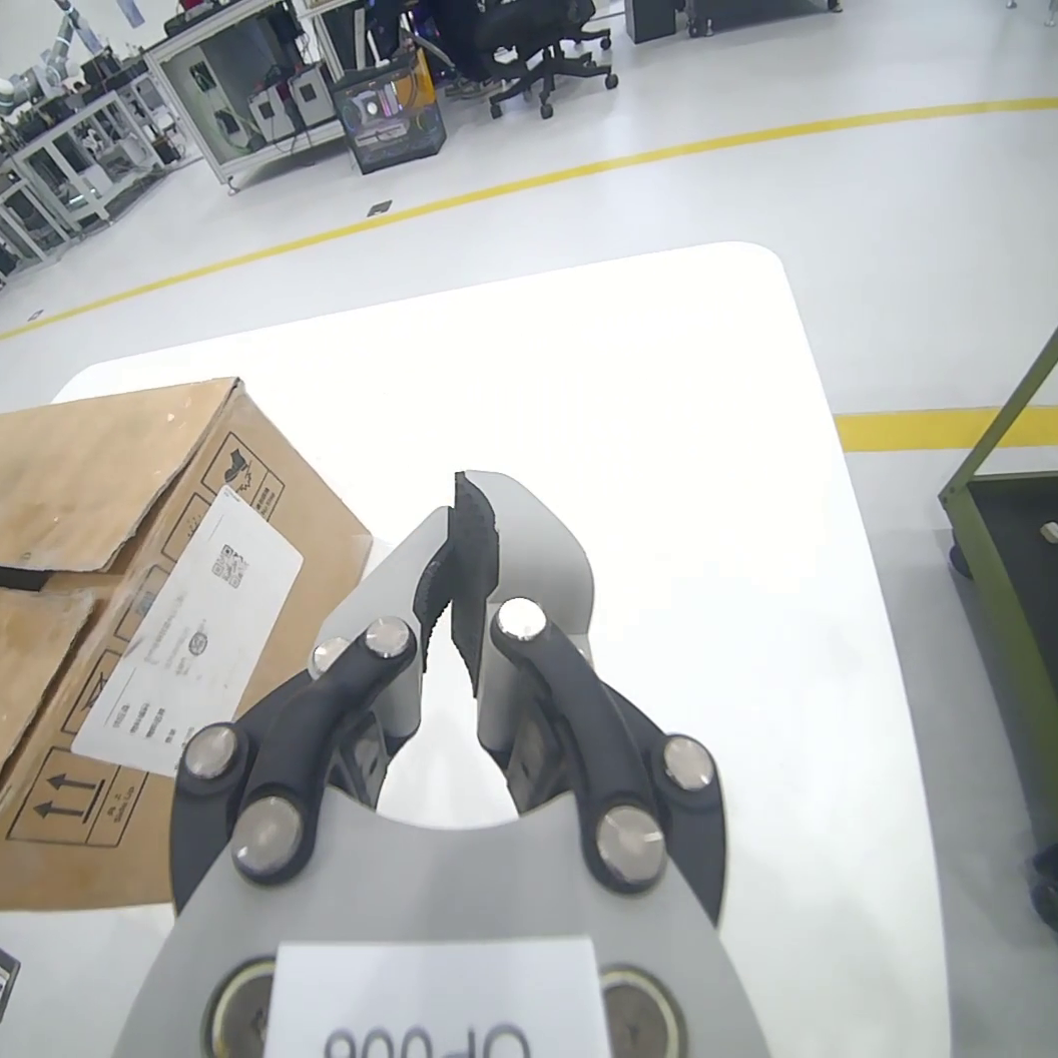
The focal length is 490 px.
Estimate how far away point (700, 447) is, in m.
0.330
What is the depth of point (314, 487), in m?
0.304
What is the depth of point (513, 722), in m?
0.087
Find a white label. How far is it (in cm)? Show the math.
Pixel: (182, 673)
Endpoints: (131, 767), (269, 524)
Size in the image = sqrt((269 - 131)**2 + (767 - 524)**2) = 279 px
True size ~ 12.7 cm
Distance from the camera = focal length * true size / size in the image = 490 * 12.7 / 279 = 22.3 cm
